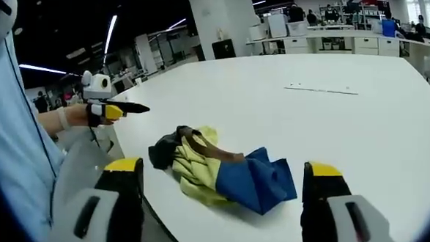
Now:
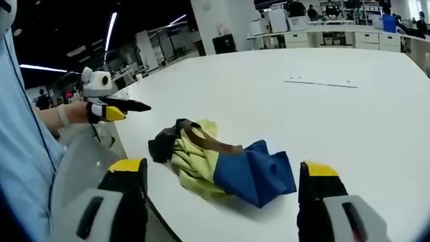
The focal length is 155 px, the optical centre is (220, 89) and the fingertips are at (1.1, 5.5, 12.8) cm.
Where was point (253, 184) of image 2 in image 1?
[255, 192]
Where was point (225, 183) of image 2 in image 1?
[227, 191]
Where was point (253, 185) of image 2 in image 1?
[255, 192]
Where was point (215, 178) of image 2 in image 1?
[216, 186]
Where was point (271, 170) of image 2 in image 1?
[272, 177]
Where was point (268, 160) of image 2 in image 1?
[269, 168]
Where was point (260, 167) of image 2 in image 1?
[261, 175]
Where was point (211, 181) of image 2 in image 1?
[213, 188]
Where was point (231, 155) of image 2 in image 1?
[232, 163]
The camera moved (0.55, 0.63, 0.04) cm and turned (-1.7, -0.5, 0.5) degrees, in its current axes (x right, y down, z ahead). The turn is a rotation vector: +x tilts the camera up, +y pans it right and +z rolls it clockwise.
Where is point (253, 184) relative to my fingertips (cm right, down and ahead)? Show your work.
In image 1: (255, 192)
Lens distortion: too large to triangulate
Depth ≈ 18.3 cm
Right of the camera ≈ 4.6 cm
Down from the camera ≈ 13.3 cm
Offset = (right, down, depth) − fingertips = (4.6, 13.3, 18.3) − (1.1, 5.5, 12.8) = (3.5, 7.8, 5.5) cm
Is that point where the fingertips would close? no
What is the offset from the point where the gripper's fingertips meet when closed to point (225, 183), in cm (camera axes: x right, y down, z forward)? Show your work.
In image 1: (227, 191)
Lens distortion: too large to triangulate
Depth ≈ 18.5 cm
Right of the camera ≈ 0.8 cm
Down from the camera ≈ 13.0 cm
Offset = (right, down, depth) − fingertips = (0.8, 13.0, 18.5) − (1.1, 5.5, 12.8) = (-0.3, 7.5, 5.7) cm
Is that point where the fingertips would close? no
